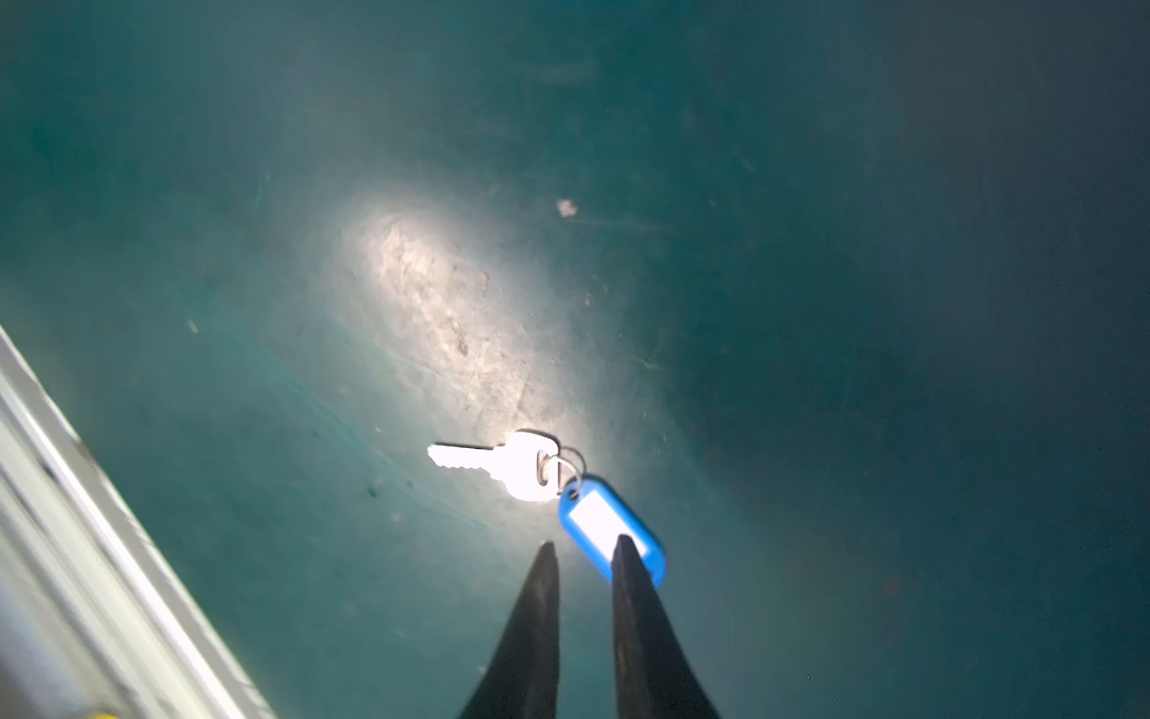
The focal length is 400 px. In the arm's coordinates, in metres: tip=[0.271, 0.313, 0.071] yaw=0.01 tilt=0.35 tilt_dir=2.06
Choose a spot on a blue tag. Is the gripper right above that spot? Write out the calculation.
Blue tag: at (596, 517)
Going straight down, the gripper lands at: (599, 448)
Gap right in the image: about -0.001 m
Gap up in the image: about -0.026 m
Image right, in the arm's axes = (cos(yaw), sin(yaw)) = (cos(0.01), sin(0.01)) = (1.000, 0.010)
Image up, in the arm's axes = (-sin(yaw), cos(yaw)) = (-0.010, 1.000)
Move = gap right * image right + gap up * image up = -0.001 * (1.000, 0.010) + (-0.026) * (-0.010, 1.000) = (-0.001, -0.026) m
Goal = tip + move = (0.271, 0.313) + (-0.001, -0.026) = (0.270, 0.287) m
Distance to move = sqrt((-0.001)^2 + (-0.026)^2) = 0.026 m
Lined up (within 0.02 m)? 0.026 >= 0.02, so no
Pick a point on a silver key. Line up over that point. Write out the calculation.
Silver key: at (513, 462)
Going straight down, the gripper lands at: (599, 448)
Gap right in the image: about -0.034 m
Gap up in the image: about -0.008 m
Image right, in the arm's axes = (cos(yaw), sin(yaw)) = (cos(0.01), sin(0.01)) = (1.000, 0.010)
Image up, in the arm's axes = (-sin(yaw), cos(yaw)) = (-0.010, 1.000)
Move = gap right * image right + gap up * image up = -0.034 * (1.000, 0.010) + (-0.008) * (-0.010, 1.000) = (-0.034, -0.008) m
Goal = tip + move = (0.271, 0.313) + (-0.034, -0.008) = (0.237, 0.305) m
Distance to move = sqrt((-0.034)^2 + (-0.008)^2) = 0.035 m
Lined up before the move (within 0.02 m)? 0.035 >= 0.02, so no
